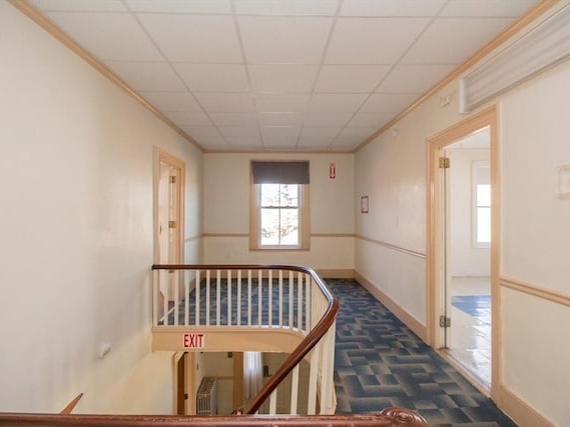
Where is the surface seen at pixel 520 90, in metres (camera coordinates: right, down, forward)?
(1.54, -0.81, 2.14)

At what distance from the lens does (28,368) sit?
1978 mm

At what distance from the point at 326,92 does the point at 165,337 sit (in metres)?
3.27

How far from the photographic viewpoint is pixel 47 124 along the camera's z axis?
2.10m

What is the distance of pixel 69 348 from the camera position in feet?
7.75

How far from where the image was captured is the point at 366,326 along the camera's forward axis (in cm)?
397

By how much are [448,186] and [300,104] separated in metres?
1.81

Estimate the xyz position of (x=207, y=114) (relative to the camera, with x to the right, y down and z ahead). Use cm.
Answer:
(-96, -123, 407)

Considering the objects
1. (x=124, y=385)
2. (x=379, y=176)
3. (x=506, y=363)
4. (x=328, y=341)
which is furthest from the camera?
(x=379, y=176)

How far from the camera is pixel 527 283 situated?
2116 millimetres

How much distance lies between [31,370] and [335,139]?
478 centimetres

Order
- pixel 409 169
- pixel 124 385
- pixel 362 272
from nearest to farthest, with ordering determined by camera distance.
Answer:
pixel 124 385 → pixel 409 169 → pixel 362 272

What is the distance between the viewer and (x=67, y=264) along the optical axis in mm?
2312

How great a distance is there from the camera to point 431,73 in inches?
112

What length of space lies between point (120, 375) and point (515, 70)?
4.08 m

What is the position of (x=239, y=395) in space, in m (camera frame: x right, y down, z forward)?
(-0.85, 3.46, 6.21)

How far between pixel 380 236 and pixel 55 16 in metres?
4.51

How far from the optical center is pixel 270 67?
9.00 ft

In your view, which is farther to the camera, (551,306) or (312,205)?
(312,205)

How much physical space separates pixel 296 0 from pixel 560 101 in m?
1.60

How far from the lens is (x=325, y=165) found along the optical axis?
21.6ft

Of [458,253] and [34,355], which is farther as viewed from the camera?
[458,253]

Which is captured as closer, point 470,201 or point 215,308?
point 215,308
